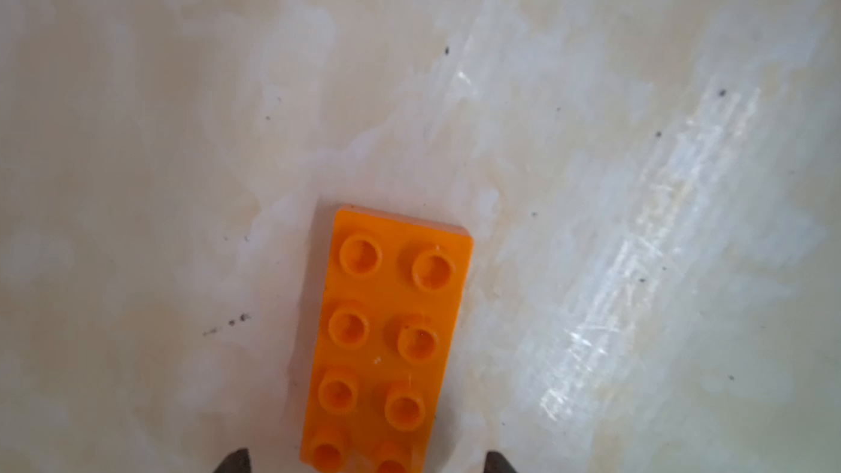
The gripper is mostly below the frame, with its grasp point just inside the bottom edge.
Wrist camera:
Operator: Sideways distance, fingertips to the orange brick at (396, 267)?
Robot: 7 mm to the right
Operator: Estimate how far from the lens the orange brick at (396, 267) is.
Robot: 91 mm
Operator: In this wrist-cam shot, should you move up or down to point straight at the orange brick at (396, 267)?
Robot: Up
